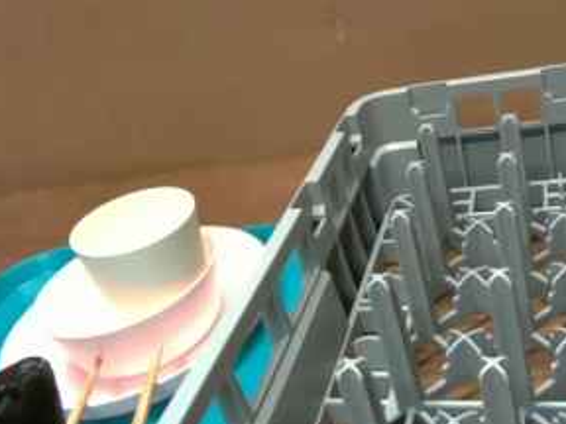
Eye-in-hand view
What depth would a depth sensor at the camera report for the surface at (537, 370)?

About 0.322 m.

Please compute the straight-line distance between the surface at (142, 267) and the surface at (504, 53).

About 0.362 m.

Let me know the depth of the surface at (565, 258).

About 0.381 m.

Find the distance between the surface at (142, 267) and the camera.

About 0.378 m.

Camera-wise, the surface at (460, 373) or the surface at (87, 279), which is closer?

The surface at (460, 373).

